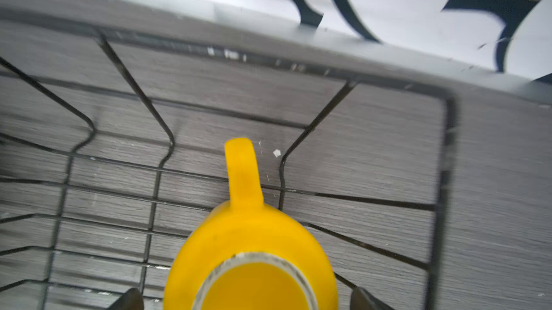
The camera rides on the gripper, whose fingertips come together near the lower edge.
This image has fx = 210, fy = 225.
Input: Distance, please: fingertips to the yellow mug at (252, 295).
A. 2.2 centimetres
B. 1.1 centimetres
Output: B
